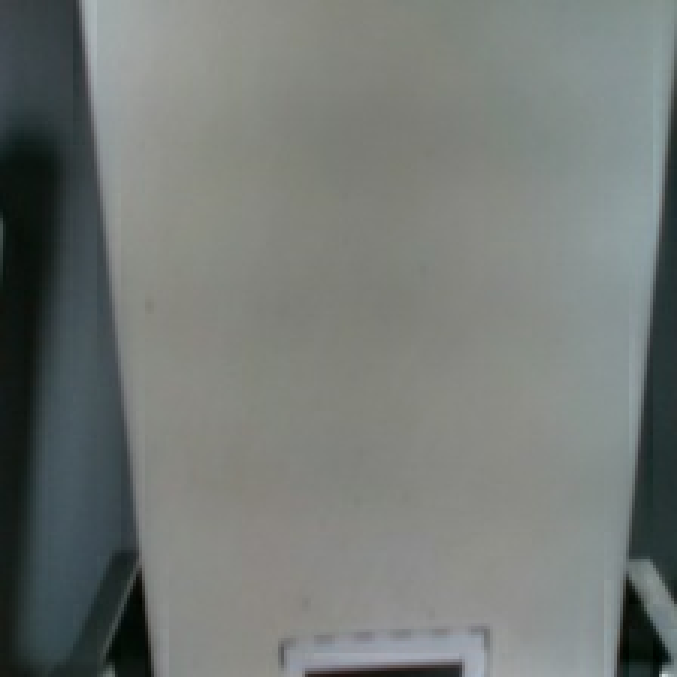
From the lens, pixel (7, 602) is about 21.1 centimeters away.
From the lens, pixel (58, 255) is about 18.3 centimeters away.
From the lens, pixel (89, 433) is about 19.8 centimeters away.
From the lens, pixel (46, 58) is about 17.0 centimeters away.
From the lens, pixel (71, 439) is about 19.8 centimeters away.
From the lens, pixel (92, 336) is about 19.0 centimeters away.
